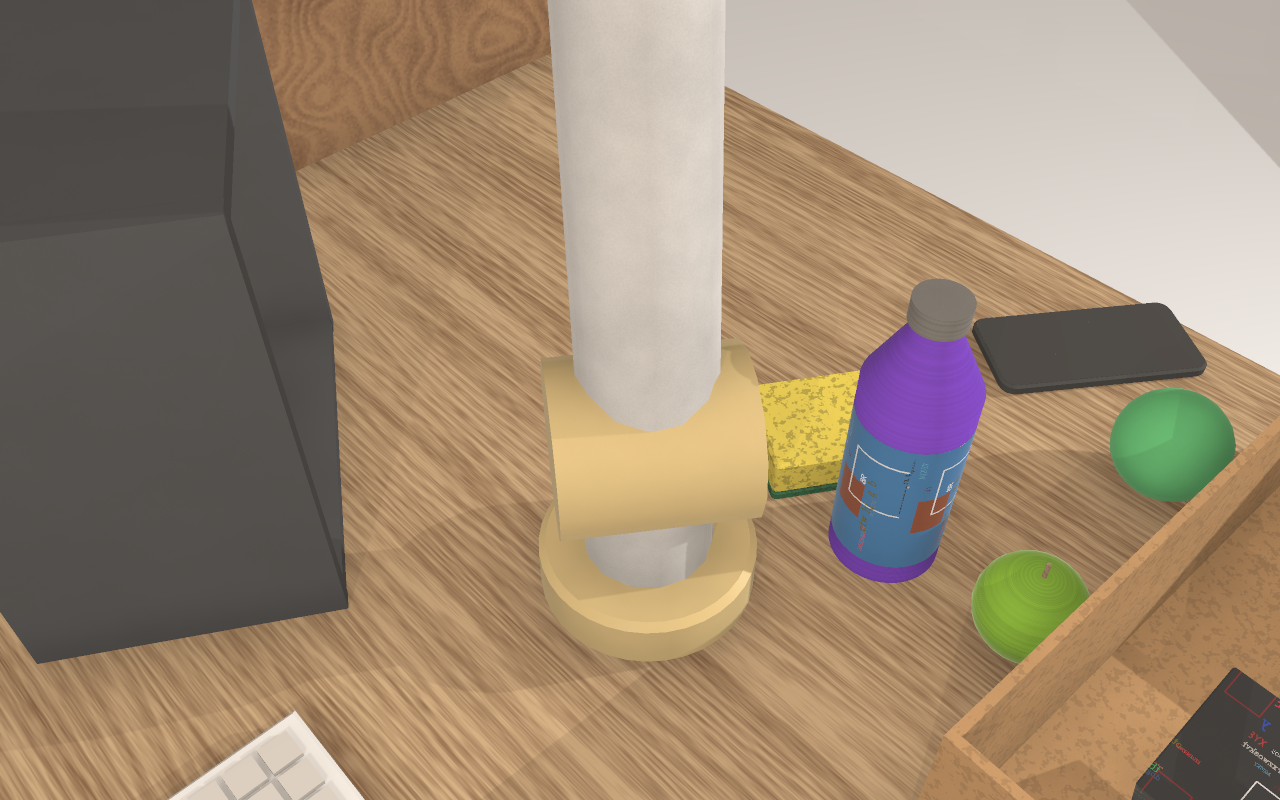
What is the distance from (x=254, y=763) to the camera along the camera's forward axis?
1.792ft

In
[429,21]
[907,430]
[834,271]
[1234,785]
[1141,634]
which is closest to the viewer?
[1234,785]

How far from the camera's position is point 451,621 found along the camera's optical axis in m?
0.62

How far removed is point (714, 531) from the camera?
62.1 centimetres

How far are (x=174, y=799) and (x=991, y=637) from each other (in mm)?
407

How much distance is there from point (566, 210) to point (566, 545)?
0.21 m

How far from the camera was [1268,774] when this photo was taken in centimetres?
47.7

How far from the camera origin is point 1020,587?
57.5 centimetres

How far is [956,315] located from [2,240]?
0.40 m

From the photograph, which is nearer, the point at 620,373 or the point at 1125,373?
the point at 620,373

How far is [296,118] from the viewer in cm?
88.8

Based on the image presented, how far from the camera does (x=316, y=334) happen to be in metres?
0.76

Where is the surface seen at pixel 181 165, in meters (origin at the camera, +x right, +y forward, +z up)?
(-0.184, 0.459, 0.094)

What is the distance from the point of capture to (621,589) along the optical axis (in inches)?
23.41

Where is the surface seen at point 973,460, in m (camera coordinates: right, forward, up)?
(0.205, 0.704, -0.037)

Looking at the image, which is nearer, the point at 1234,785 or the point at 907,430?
the point at 1234,785

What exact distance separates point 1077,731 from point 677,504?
0.782 feet
